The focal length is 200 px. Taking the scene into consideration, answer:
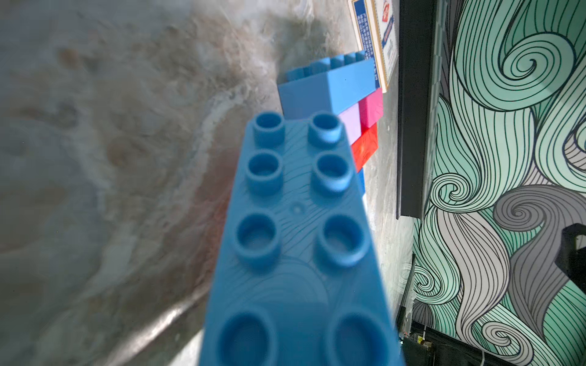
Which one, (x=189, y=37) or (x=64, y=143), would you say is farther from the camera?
(x=189, y=37)

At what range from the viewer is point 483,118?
511 millimetres

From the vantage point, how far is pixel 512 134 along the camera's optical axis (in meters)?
0.491

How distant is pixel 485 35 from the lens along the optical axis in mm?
464

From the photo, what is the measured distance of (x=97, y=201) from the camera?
60 mm

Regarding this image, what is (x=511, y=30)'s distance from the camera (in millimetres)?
441

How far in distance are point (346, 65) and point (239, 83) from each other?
58mm

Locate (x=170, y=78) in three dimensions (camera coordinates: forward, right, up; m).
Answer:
(0.071, -0.041, 0.035)

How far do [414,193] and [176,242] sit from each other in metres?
0.394

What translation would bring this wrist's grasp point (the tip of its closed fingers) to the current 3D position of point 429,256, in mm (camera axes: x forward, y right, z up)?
(604, 478, -173)

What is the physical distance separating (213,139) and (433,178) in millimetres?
706

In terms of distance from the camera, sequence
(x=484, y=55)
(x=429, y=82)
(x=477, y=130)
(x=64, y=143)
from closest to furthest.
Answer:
1. (x=64, y=143)
2. (x=429, y=82)
3. (x=484, y=55)
4. (x=477, y=130)

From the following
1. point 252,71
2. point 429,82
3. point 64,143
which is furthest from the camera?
point 429,82

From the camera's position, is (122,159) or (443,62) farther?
(443,62)

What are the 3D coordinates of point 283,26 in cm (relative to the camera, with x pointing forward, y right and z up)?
(11.0, -0.3, 8.0)

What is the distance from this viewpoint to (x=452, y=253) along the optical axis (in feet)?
2.146

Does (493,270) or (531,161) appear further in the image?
(493,270)

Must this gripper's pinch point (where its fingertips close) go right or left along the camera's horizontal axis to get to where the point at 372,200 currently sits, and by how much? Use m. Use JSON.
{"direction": "right", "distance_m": 0.108}

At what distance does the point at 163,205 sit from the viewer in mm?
74

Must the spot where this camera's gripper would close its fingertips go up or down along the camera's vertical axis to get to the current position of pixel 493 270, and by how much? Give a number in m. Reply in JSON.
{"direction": "down", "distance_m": 0.182}

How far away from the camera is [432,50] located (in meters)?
0.284

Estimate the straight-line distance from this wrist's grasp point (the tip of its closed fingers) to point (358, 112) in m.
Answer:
0.105

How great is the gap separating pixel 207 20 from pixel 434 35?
332 mm

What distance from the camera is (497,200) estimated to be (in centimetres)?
54.8

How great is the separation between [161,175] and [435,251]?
0.834 m

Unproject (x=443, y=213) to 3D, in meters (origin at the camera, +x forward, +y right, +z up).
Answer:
(0.632, 0.477, -0.080)
